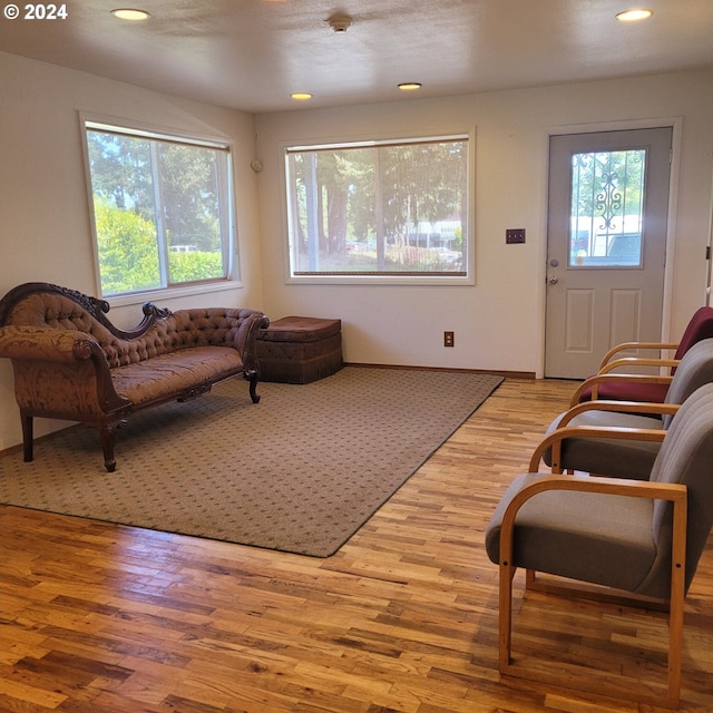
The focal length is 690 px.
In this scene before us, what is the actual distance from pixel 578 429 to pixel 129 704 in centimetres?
158

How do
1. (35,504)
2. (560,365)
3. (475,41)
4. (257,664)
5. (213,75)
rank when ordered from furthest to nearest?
(560,365) > (213,75) > (475,41) > (35,504) > (257,664)

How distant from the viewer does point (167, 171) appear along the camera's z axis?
17.8 ft

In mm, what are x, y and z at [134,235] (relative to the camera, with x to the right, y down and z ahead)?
(-1658, -902, 5117)

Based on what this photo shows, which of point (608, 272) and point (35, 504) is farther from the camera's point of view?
point (608, 272)

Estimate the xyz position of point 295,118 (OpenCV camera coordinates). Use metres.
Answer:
(-0.55, -2.16, 6.24)

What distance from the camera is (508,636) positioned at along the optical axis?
196cm

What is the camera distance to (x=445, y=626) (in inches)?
87.5

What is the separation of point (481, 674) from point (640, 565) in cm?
56

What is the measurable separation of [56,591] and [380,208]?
14.6 ft

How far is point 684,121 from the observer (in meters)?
5.04

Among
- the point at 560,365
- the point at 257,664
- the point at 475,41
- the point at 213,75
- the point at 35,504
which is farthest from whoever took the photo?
the point at 560,365

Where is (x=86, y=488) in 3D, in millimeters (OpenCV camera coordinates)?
(-1383, 676, 3512)

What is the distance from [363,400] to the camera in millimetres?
5172

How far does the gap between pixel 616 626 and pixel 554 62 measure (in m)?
3.71

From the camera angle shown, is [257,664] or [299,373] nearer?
[257,664]

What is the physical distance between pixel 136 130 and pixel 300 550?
3594 millimetres

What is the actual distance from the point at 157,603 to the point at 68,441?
2.24 m

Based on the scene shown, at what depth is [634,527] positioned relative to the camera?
1.88m

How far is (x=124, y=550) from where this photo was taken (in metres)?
2.83

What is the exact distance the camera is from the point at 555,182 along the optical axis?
5.49m

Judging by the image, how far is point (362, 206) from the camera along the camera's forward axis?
623cm

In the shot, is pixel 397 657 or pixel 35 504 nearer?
pixel 397 657
